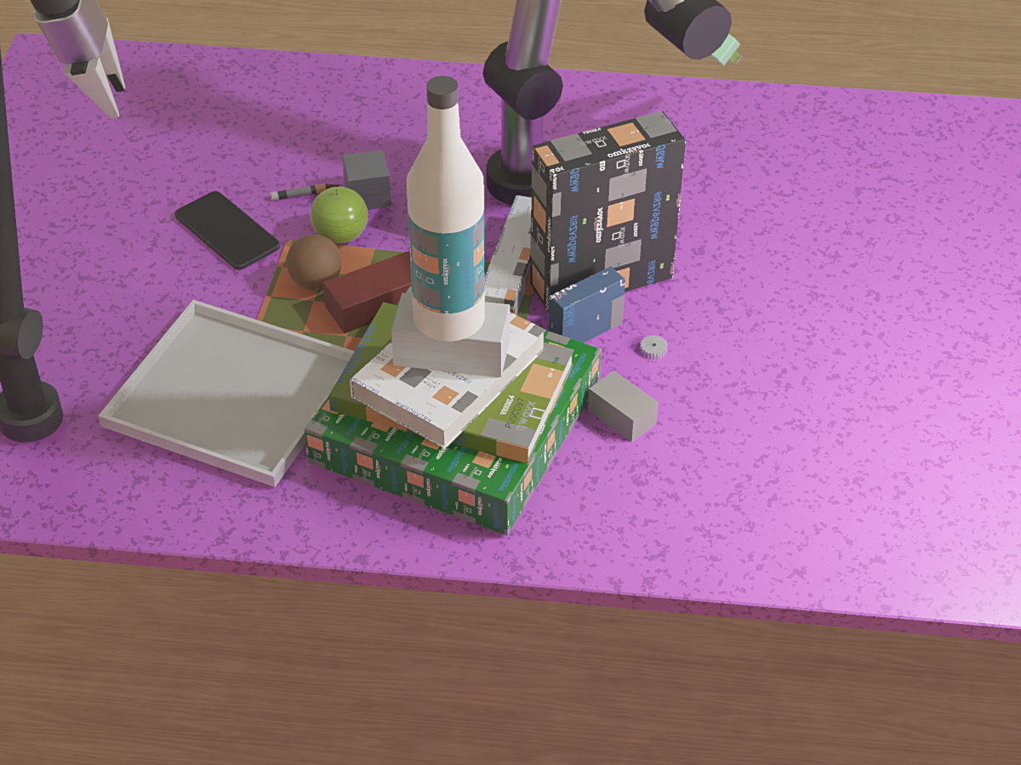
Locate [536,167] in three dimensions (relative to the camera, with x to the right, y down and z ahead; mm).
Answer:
(29, -245, 2004)

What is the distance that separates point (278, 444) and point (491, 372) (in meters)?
0.263

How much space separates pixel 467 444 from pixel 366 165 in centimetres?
50.4

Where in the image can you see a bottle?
(446,224)

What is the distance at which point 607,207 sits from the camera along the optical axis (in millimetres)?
2029

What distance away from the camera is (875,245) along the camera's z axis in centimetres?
220.8

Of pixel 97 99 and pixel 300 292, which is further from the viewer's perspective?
pixel 300 292

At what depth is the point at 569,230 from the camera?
2.029 meters

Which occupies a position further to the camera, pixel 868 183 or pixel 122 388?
pixel 868 183

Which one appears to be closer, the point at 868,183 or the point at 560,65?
the point at 868,183

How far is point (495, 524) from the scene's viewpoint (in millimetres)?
1871

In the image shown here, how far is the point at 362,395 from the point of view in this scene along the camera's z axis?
6.213ft

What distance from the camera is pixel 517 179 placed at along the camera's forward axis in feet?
7.345

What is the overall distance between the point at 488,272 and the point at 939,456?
0.566 meters

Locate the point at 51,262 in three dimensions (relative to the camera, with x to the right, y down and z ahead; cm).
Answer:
(-56.7, -14.9, 217.9)

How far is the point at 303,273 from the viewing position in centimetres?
209.8

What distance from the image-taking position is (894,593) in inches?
72.03

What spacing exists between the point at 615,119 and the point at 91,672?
115.6 cm
